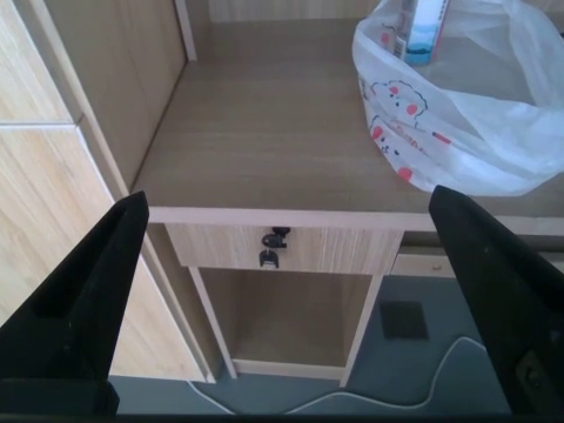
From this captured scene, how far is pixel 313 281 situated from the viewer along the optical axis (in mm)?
1001

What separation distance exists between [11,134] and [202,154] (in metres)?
0.208

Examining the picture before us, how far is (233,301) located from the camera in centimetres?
84.7

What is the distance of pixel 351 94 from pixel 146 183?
0.313 metres

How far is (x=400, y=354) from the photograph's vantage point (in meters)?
1.025

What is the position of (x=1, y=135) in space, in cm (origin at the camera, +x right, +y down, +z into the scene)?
(-27.8, -7.5, 36.1)

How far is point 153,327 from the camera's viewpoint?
67.5 centimetres

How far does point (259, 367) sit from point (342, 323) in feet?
0.741

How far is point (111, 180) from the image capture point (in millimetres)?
414

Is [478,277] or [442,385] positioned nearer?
[478,277]

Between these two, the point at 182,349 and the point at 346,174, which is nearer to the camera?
the point at 346,174

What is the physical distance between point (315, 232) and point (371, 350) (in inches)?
26.89

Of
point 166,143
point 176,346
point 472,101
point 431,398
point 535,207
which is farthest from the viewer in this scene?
point 431,398

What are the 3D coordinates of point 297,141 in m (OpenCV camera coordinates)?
(0.020, -0.089, 0.501)

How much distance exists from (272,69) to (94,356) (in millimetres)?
581

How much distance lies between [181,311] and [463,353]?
77.4cm

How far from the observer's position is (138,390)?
0.925 metres

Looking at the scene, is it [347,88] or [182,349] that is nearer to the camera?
[347,88]

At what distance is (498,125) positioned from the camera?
1.176ft

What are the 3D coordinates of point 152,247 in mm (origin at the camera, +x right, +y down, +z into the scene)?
(-177, 49, 513)

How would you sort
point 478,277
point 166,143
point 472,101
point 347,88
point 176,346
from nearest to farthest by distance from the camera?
point 478,277, point 472,101, point 166,143, point 347,88, point 176,346

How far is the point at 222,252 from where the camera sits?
0.511 meters

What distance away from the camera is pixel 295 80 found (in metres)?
0.588
